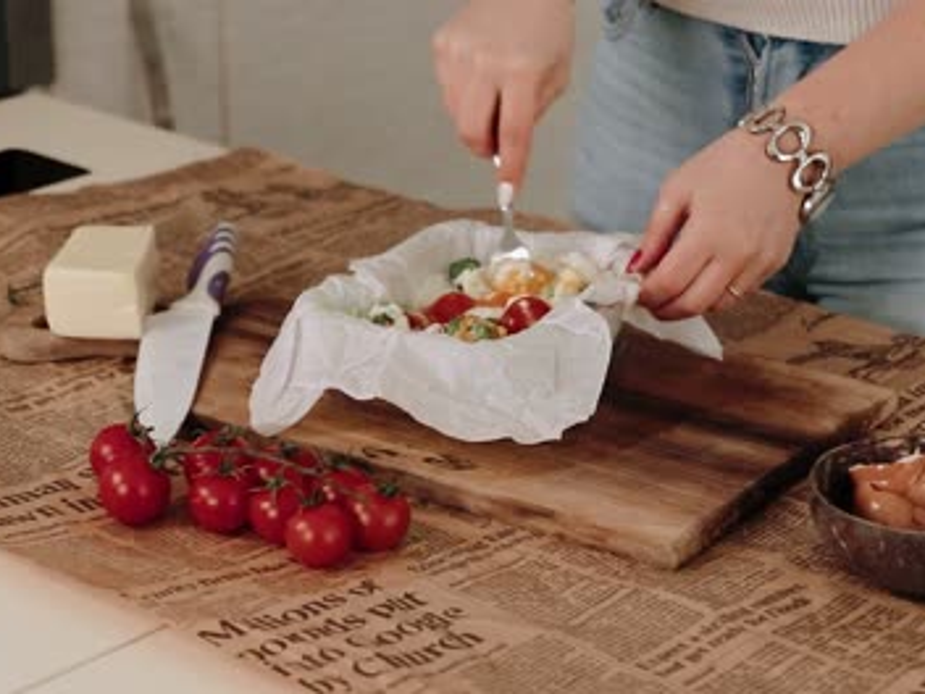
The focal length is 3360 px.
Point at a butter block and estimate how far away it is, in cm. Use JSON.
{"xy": [101, 282], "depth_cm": 221.0}
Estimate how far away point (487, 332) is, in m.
2.087
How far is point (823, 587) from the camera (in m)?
1.939
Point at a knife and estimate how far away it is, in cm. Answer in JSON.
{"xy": [182, 340], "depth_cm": 222.1}
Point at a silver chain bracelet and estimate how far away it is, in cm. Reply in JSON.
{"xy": [797, 156], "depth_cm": 210.9}
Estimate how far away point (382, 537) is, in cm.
196.1
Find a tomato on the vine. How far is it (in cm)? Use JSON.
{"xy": [132, 490], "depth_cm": 198.3}
